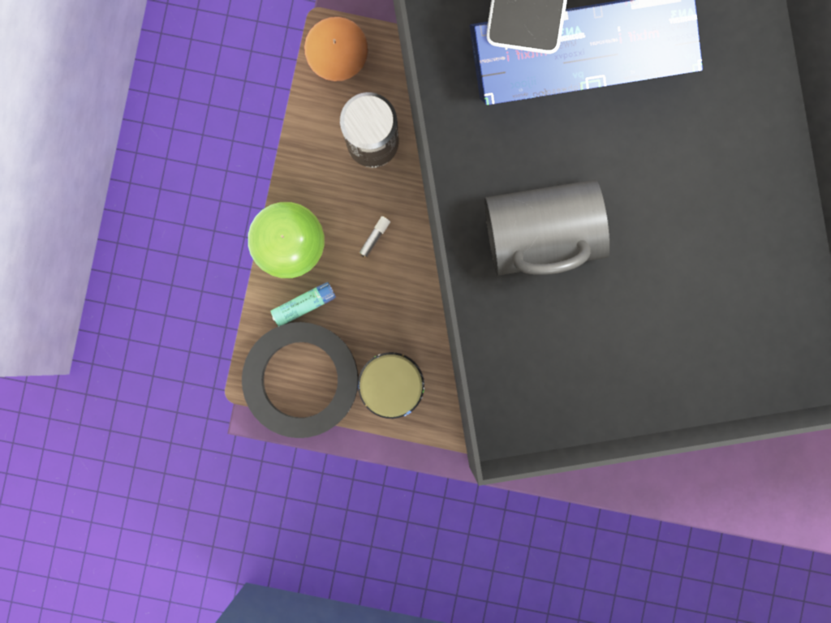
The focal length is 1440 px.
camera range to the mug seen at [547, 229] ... 1.38 m
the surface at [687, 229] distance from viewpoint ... 1.46 m
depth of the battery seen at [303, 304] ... 1.44 m
